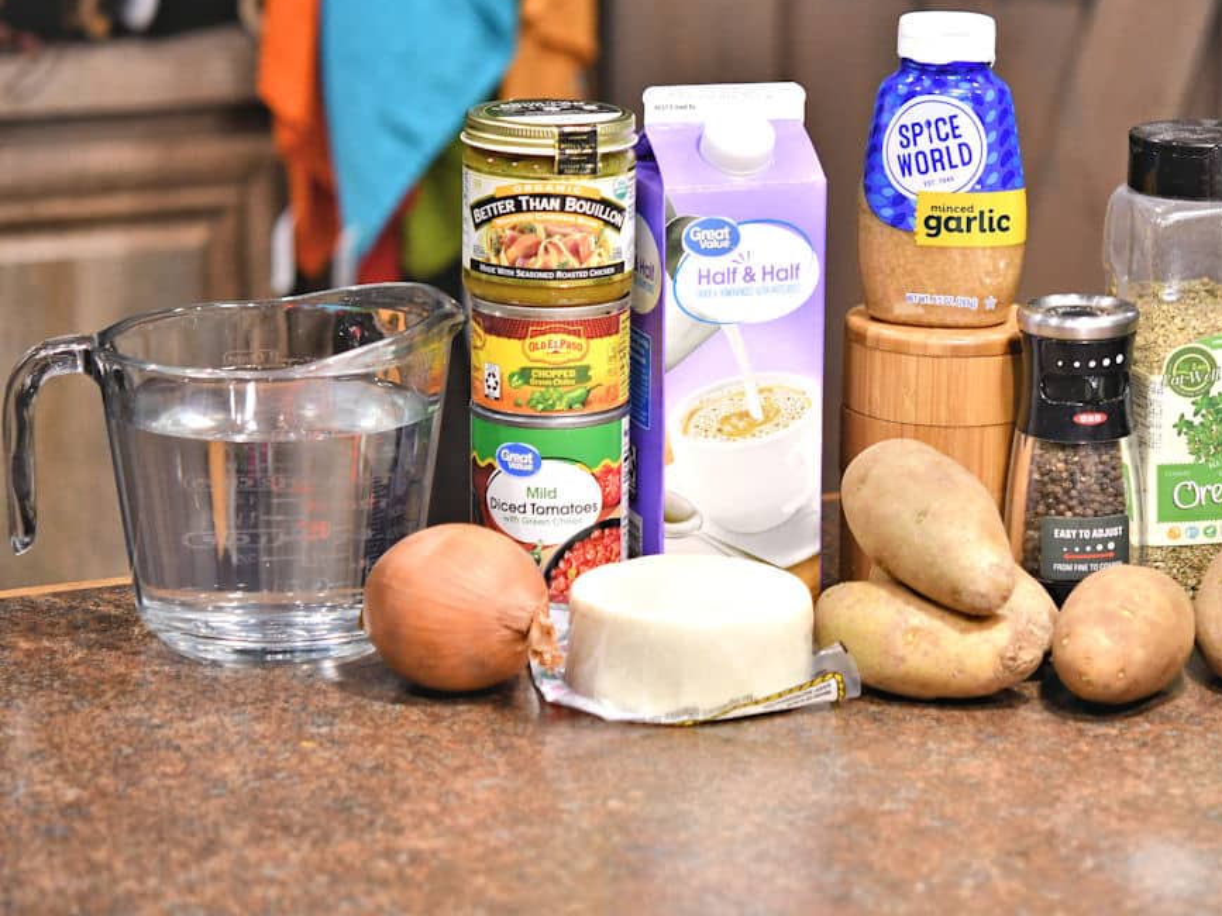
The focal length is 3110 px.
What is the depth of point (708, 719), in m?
1.408
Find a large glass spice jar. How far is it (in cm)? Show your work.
Location: (1212, 337)
Opposite edges: (1195, 586), (1202, 120)
Size in the image = √((1202 − 1195)² + (586 − 120)²) = 466 px
Real size ≈ 22.7 cm
Depth = focal length × real size / size in the image = 3110 × 22.7 / 466 = 151.5 cm
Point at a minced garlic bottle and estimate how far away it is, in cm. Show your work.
Location: (942, 181)
Opposite edges: (939, 323), (946, 11)
Size in the image = √((946 − 939)² + (323 − 11)²) = 312 px
Real size ≈ 15.2 cm
Depth = focal length × real size / size in the image = 3110 × 15.2 / 312 = 151.5 cm
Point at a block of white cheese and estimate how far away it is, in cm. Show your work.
Location: (687, 633)
Opposite edges: (568, 639), (811, 626)
Size in the image = √((811 − 568)² + (639 − 626)²) = 243 px
Real size ≈ 11.0 cm
Depth = focal length × real size / size in the image = 3110 × 11.0 / 243 = 140.8 cm
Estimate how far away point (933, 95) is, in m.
1.510
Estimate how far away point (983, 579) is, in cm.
141.3
